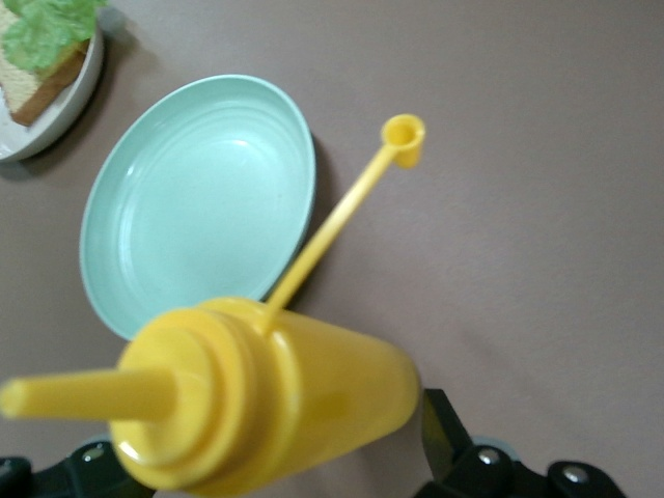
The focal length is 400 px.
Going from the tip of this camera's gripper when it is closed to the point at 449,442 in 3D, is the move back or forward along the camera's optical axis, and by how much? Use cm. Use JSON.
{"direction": "back", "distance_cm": 5.0}

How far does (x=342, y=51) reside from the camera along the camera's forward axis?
0.29 m

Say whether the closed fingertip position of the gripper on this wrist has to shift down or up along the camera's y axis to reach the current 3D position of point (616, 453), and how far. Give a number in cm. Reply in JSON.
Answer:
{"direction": "down", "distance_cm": 2.7}

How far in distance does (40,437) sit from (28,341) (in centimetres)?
8.3

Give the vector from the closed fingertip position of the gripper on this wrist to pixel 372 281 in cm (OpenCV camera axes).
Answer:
(3.3, -4.2, 7.0)

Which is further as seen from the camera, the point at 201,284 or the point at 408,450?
the point at 201,284

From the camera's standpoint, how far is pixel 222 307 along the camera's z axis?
10.0 cm

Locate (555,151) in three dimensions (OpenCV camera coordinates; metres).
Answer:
(0.119, -0.053, 0.215)

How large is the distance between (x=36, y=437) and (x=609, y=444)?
1.227ft

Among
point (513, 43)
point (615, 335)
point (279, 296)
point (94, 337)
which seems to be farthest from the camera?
point (94, 337)

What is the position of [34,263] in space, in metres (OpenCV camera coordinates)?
(-0.276, 0.011, 0.365)

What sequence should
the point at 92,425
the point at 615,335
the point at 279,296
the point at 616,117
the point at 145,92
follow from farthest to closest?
the point at 145,92 → the point at 92,425 → the point at 616,117 → the point at 615,335 → the point at 279,296

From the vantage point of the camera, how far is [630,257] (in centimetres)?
18.8

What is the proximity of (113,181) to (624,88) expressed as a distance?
35.0cm

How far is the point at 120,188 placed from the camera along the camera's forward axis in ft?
1.05

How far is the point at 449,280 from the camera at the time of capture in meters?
0.22

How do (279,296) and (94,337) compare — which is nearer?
(279,296)

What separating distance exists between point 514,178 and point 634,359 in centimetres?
10.4

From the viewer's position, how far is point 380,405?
0.15 metres

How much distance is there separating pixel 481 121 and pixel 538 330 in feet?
0.40

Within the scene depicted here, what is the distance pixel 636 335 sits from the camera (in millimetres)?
179

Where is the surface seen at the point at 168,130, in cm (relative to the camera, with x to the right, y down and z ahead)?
(-13.3, -9.7, 32.1)

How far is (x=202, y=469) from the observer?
0.251ft

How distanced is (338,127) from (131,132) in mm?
171

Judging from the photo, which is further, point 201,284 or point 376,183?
point 201,284

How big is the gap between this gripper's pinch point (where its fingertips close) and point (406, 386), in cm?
4.9

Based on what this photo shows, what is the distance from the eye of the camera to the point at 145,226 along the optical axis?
1.023ft
